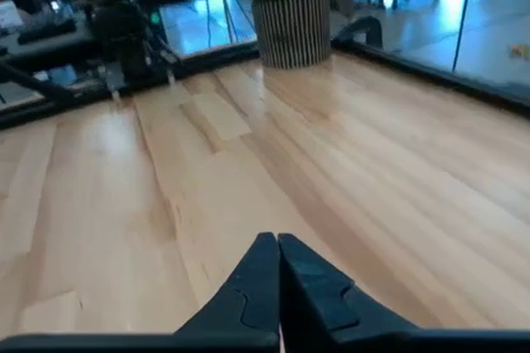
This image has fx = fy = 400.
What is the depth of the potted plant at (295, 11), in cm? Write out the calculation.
Real size ≈ 12.8 cm
Endpoints: (253, 11), (328, 11)
Apparent size = 328 - 253 = 75 px
Depth = focal length × real size / apparent size = 400 × 12.8 / 75 = 68.3 cm
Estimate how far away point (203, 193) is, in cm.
41.9
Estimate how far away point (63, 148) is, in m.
0.593
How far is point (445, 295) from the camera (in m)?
0.262
